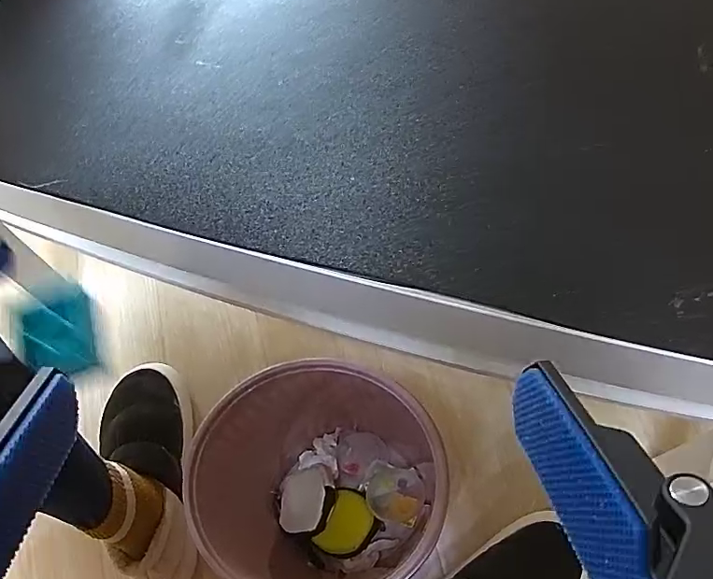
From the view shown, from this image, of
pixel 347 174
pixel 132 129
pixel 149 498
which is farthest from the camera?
pixel 149 498

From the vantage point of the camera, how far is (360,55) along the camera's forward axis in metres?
0.282

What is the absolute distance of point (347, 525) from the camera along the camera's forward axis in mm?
565

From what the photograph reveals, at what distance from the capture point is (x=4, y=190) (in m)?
0.287

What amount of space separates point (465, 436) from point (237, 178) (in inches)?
18.27

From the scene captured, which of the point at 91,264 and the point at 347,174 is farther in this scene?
the point at 91,264

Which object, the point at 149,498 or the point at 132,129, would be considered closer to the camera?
the point at 132,129

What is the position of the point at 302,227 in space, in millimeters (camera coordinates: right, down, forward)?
(-23, -26, 241)

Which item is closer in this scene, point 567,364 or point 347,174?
point 567,364

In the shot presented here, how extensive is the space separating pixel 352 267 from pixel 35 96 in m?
0.250

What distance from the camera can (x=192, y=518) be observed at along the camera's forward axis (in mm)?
422

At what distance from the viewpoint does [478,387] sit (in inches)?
25.54

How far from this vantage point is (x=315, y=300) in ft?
0.837

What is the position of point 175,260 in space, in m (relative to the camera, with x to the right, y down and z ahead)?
(-0.090, -0.014, 0.276)

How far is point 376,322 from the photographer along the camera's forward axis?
0.252m

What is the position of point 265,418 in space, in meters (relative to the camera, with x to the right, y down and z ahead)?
(-0.083, 0.122, 0.527)

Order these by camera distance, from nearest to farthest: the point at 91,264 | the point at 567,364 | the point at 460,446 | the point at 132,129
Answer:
the point at 567,364 < the point at 132,129 < the point at 460,446 < the point at 91,264

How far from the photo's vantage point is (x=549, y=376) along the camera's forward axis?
11.0cm

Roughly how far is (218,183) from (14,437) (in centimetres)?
19.0

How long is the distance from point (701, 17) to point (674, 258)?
166 mm

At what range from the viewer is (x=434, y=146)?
0.250 m

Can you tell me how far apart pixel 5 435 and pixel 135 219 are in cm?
18.8

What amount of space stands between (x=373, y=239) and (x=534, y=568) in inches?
17.32
